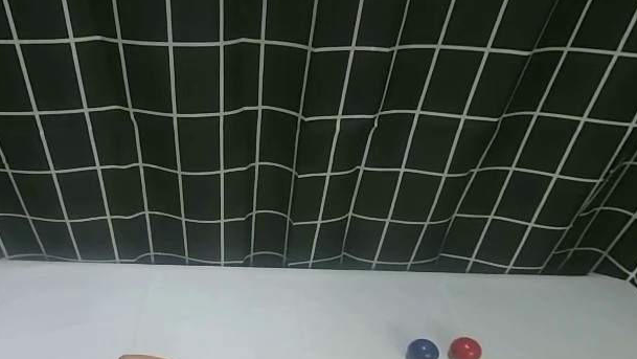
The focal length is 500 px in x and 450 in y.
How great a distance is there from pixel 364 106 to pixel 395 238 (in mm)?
228

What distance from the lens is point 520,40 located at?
58.2 cm

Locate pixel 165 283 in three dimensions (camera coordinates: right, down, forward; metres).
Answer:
(-0.209, 0.156, 0.646)

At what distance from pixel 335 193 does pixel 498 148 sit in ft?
0.693

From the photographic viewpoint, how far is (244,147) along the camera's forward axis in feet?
1.986

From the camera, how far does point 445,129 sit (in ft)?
2.089

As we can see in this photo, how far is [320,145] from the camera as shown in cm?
60.5

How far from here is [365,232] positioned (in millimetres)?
708

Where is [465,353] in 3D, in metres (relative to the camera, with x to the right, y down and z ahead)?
(0.167, 0.222, 0.579)

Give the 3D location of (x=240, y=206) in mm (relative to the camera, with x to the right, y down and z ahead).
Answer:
(-104, 40, 650)

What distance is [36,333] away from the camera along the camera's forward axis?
52.8 cm

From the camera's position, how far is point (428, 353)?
56.9 centimetres

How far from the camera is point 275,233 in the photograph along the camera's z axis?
27.23 inches

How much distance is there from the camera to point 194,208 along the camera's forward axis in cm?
63.3
